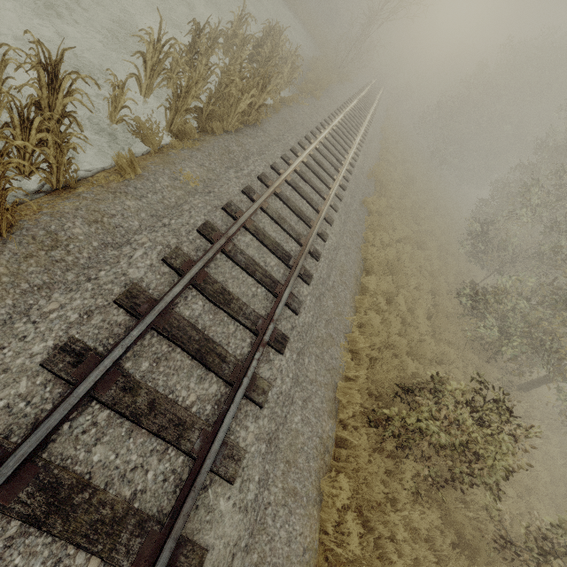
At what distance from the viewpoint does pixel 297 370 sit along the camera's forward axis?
5.04 meters

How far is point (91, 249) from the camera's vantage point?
3.93 metres

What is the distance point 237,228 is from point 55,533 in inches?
179

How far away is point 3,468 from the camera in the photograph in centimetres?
225

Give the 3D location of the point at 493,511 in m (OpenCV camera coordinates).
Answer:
(4.78, 5.21, 6.47)

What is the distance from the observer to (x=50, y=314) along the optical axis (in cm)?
318

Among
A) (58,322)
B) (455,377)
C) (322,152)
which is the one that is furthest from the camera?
(322,152)

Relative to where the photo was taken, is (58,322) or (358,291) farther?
(358,291)

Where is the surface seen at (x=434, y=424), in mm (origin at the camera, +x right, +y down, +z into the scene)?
(2783, 2603, 5223)

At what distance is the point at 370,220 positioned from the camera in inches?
457

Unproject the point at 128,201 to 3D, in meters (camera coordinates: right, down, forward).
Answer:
(-2.57, -1.35, 4.68)

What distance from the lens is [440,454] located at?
5781mm

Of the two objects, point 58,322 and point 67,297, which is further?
point 67,297

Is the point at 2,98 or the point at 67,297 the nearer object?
the point at 67,297

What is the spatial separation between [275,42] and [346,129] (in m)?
5.35

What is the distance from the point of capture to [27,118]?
3.80 m

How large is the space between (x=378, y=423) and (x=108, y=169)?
7.57m

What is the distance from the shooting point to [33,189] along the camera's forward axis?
15.0 feet

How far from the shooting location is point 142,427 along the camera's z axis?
3115 millimetres

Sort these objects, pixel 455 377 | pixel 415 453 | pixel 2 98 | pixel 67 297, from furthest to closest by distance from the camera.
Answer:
pixel 455 377
pixel 415 453
pixel 2 98
pixel 67 297

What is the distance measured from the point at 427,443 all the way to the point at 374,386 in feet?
4.83

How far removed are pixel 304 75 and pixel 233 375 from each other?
852 inches

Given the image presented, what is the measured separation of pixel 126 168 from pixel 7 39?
4209mm
